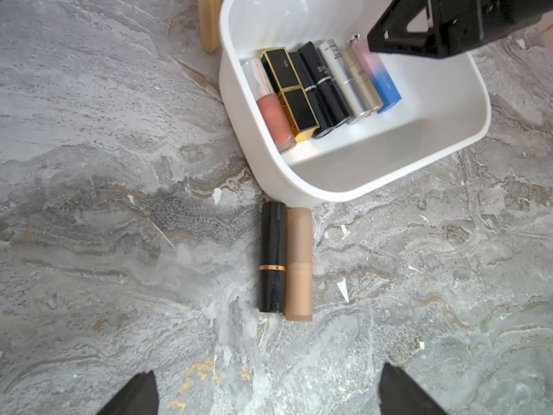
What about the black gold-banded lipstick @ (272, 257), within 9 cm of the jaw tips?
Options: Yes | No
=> No
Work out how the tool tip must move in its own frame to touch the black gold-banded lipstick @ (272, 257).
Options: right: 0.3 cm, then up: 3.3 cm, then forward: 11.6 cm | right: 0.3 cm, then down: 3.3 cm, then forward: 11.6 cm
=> right: 0.3 cm, then down: 3.3 cm, then forward: 11.6 cm
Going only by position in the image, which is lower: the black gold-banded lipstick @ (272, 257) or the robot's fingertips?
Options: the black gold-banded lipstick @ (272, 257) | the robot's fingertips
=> the robot's fingertips
